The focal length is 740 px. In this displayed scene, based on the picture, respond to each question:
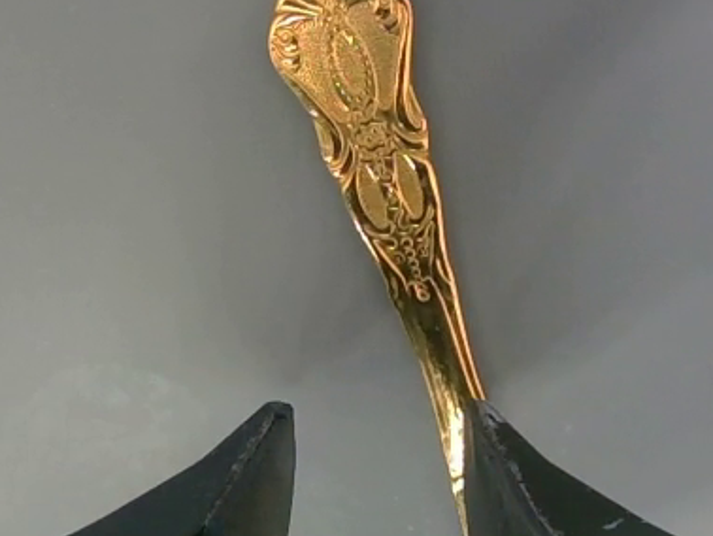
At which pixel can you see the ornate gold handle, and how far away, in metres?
(380, 153), 0.143 metres

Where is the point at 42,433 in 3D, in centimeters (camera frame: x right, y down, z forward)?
(-7.3, 3.8, 16.9)

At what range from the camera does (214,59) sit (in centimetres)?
14.2

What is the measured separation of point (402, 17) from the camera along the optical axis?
0.136m

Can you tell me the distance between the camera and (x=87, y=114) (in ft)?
0.481

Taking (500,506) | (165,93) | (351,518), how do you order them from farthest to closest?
(351,518)
(165,93)
(500,506)

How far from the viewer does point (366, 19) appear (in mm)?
135

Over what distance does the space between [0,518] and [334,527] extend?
8.2 cm

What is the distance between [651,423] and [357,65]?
97mm

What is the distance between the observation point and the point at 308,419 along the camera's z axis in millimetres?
162

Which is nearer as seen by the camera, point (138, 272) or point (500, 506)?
point (500, 506)

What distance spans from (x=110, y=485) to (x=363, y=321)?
0.074 metres

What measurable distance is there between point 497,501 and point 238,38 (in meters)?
0.095

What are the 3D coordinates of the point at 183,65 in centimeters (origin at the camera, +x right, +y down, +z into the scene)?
(-3.3, -3.8, 14.3)

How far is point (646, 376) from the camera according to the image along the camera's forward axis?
154 millimetres

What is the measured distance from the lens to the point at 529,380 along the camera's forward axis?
15.6 centimetres

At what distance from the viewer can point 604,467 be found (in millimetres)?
160

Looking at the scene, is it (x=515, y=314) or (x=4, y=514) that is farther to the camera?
(x=4, y=514)
